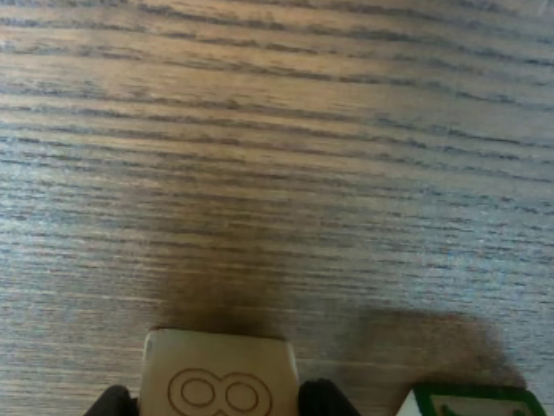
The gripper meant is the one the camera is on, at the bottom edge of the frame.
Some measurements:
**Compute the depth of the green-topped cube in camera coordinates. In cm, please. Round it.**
9 centimeters

